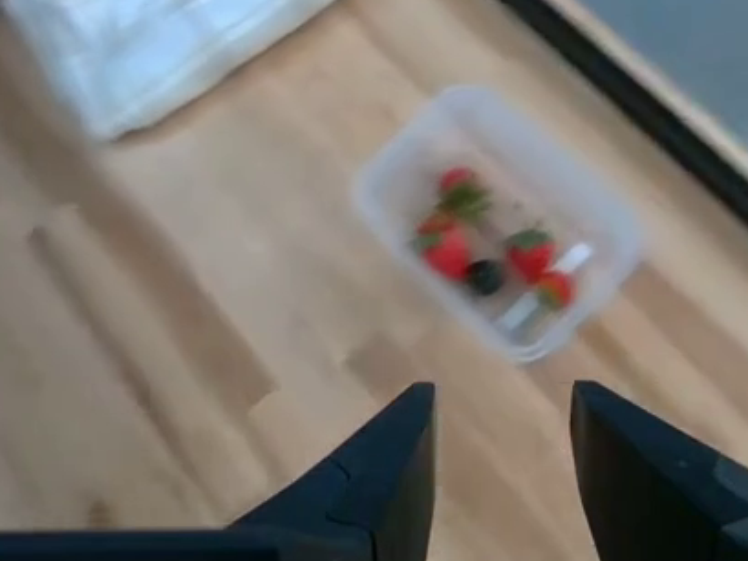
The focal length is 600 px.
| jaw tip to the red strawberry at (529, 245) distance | 12.1 inches. |
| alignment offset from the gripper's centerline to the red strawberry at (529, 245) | 1.7 inches right / 1.9 inches down. |
